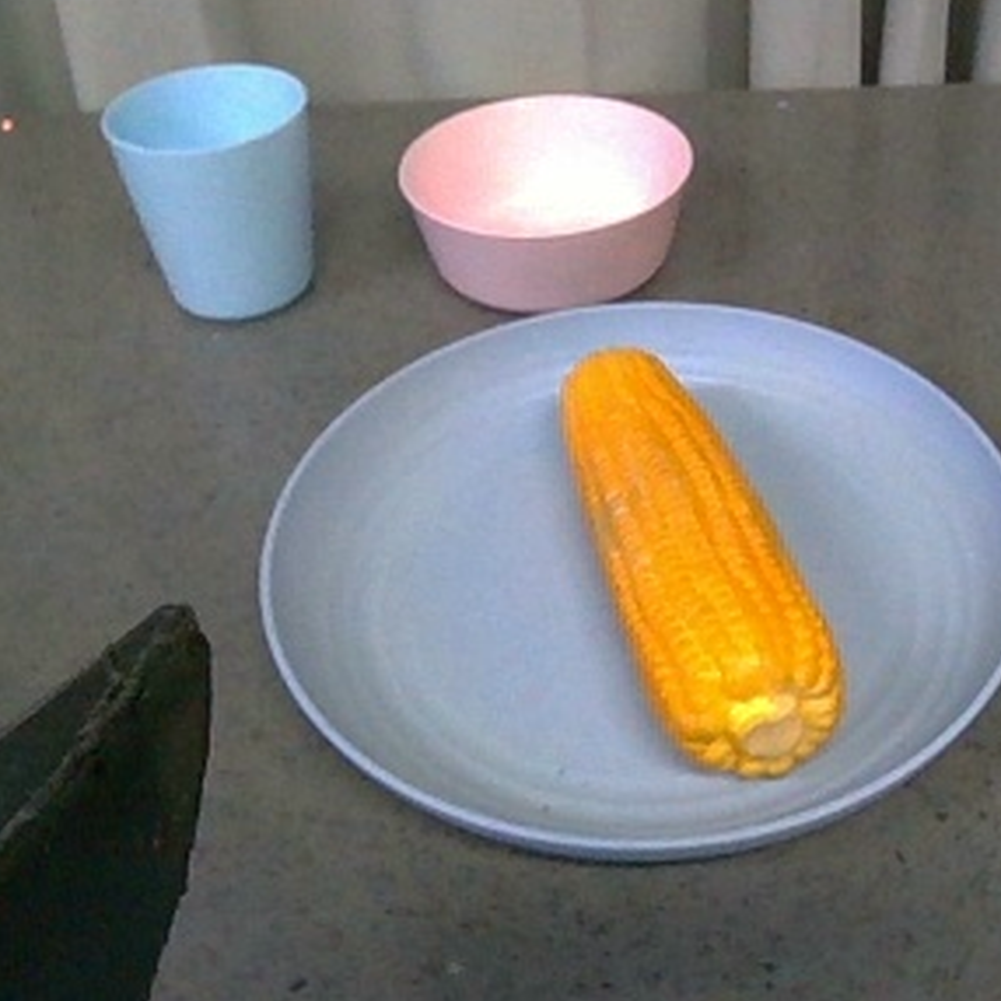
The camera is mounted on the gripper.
1. How wide do my fingers need to spread to hold the corn seen at 729,638? Tell me briefly.
Probably around 0.047 m.
2. Distance of the plate seen at 435,603 from the lens? Answer in a sentence.
It's 0.415 m away.
3. How much distance separates the camera from the corn seen at 729,638? Tell me briefly.
Maybe 0.347 m.
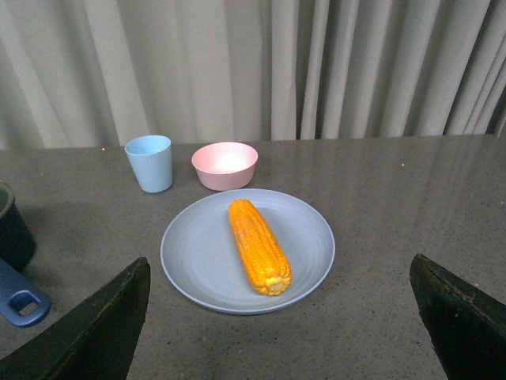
4. Distance of the plate seen at 201,260 from the lens? Answer in a sentence.
It's 0.409 m away.
5. How much distance separates the camera from the corn seen at 266,263? Tell me briefly.
Maybe 0.350 m.
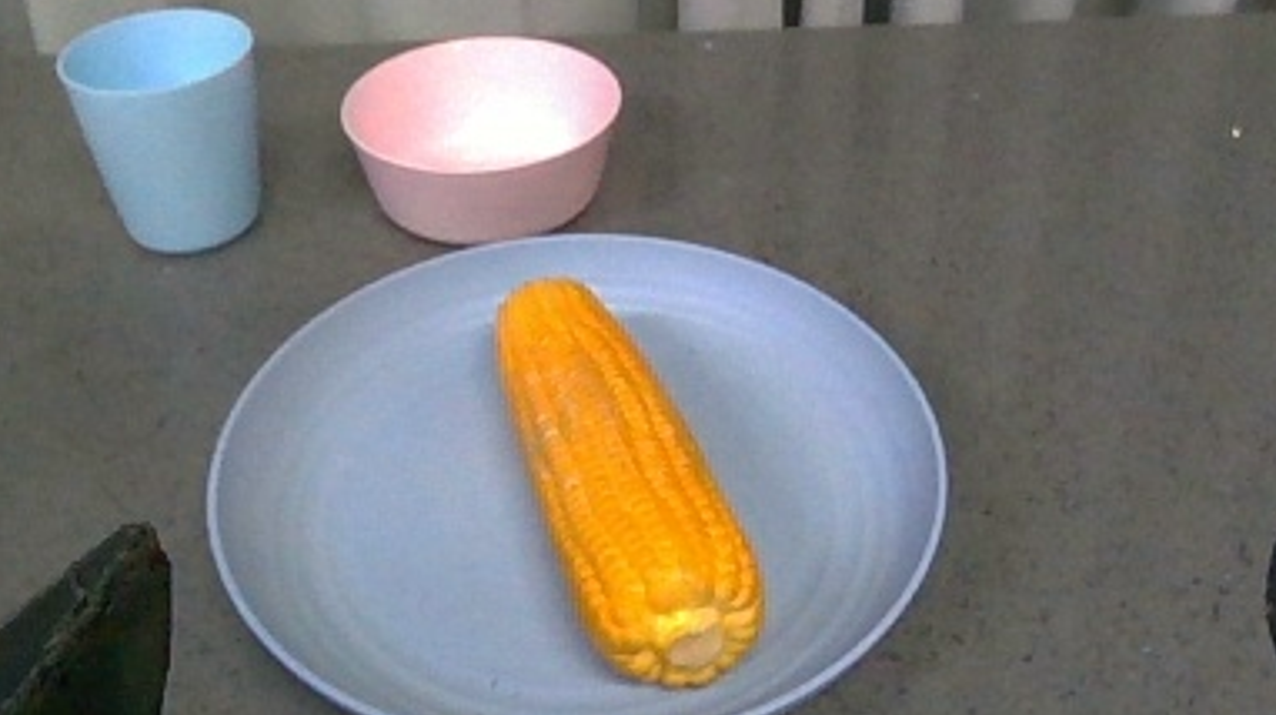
6. Distance of the corn seen at 653,542 from the lens? Answer in a sentence.
It's 0.350 m away.
7. How much distance separates the camera from the plate seen at 379,539? Tell me briefly.
Maybe 0.408 m.
